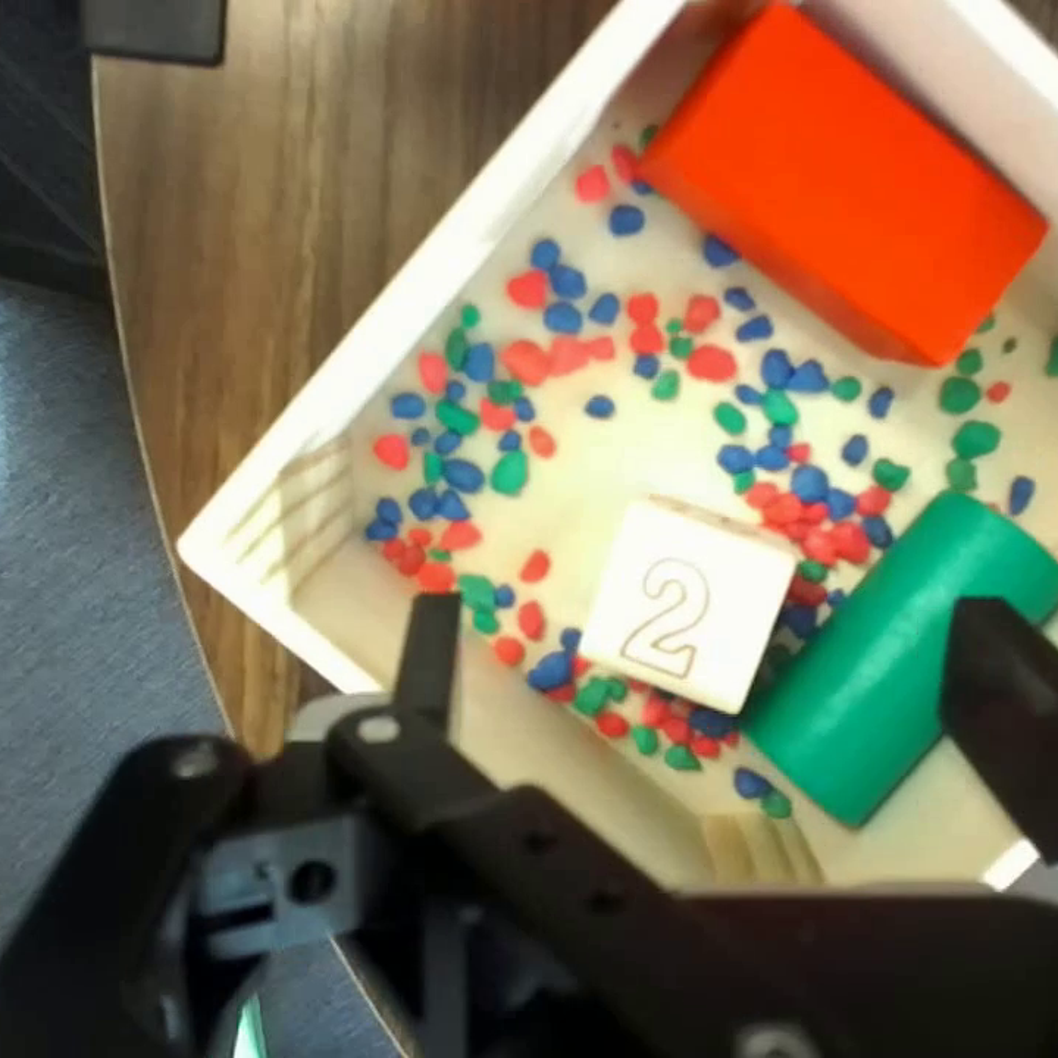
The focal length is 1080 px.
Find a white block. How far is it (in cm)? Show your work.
Position in the image: (694, 582)
Edge pixels: (658, 685), (717, 516)
Span in pixels = sqrt((717 - 658)^2 + (685 - 516)^2) = 179 px
Actual span ≈ 3.4 cm
Depth = focal length * actual span / span in pixels = 1080 * 3.4 / 179 = 20.5 cm
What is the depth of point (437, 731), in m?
0.12
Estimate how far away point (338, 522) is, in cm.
21.0
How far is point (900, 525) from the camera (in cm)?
21.7
